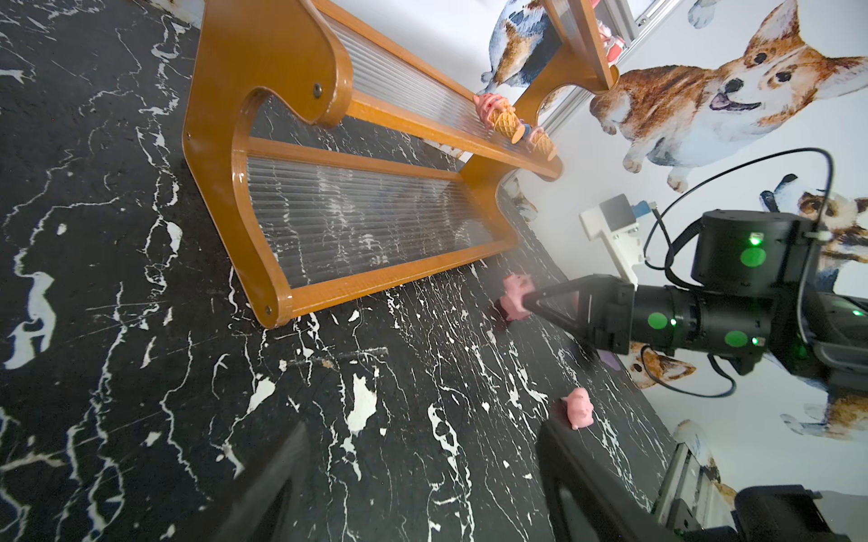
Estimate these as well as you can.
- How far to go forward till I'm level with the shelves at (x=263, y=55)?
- 145 millimetres
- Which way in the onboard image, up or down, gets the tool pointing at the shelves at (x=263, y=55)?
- Up
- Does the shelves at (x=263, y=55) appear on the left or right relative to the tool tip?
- Left
